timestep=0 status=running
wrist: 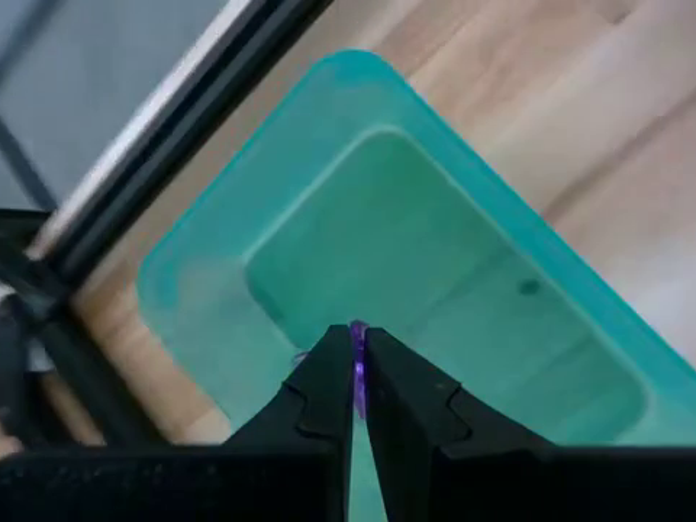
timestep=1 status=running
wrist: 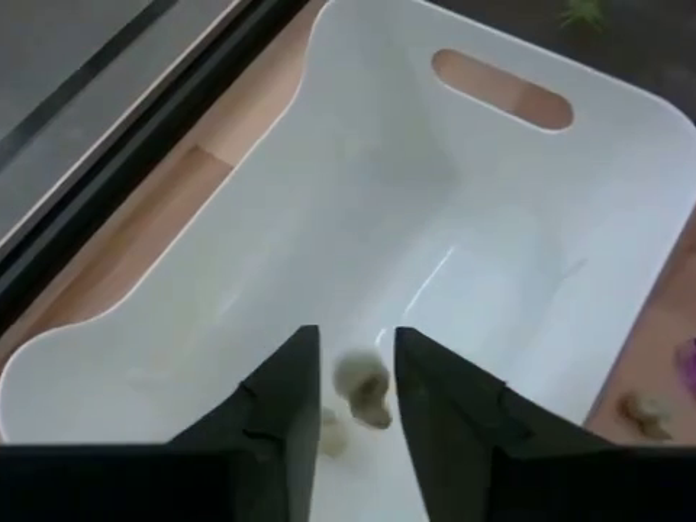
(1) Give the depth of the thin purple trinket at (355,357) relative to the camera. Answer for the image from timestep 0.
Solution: about 3.6 inches
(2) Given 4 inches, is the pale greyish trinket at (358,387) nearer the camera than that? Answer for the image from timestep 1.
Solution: no
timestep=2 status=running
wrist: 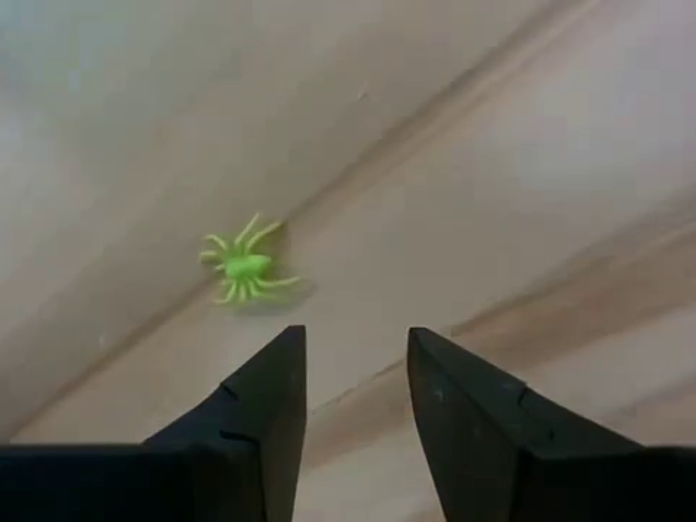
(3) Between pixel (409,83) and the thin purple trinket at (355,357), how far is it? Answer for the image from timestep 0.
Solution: about 6.1 inches
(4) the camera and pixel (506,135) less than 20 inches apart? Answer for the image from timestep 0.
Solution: yes
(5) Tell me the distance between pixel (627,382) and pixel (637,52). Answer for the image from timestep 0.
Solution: about 5.1 inches
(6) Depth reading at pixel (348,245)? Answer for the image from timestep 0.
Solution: about 8.7 inches
